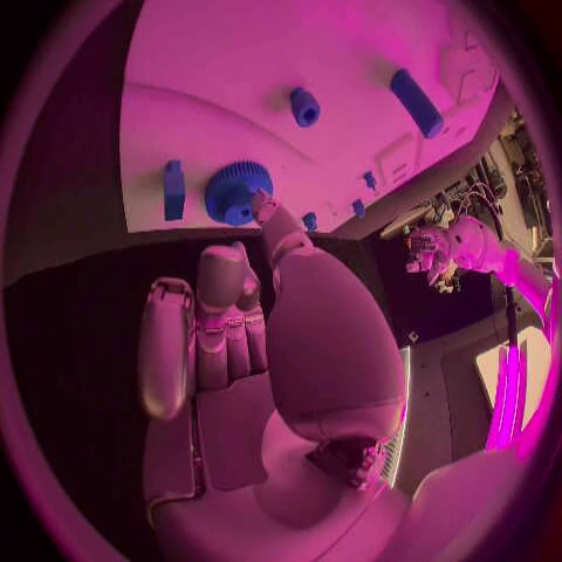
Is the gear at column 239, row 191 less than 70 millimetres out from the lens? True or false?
false
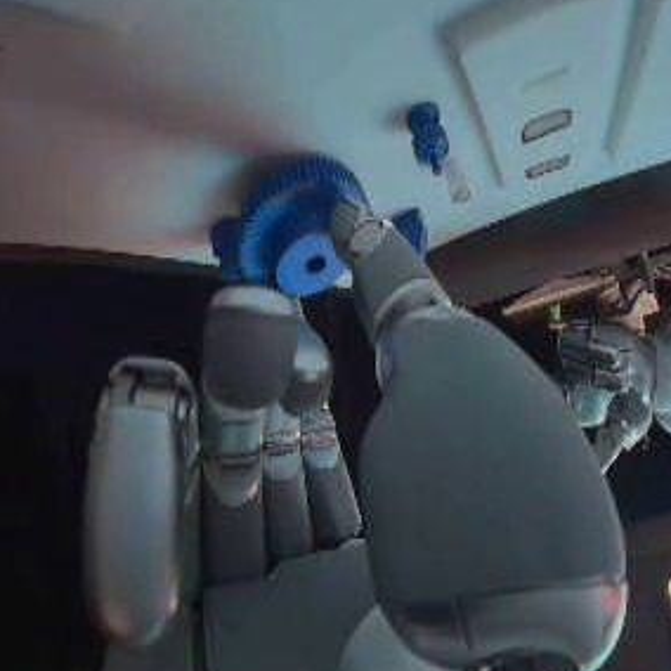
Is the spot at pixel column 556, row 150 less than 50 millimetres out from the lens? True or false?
false
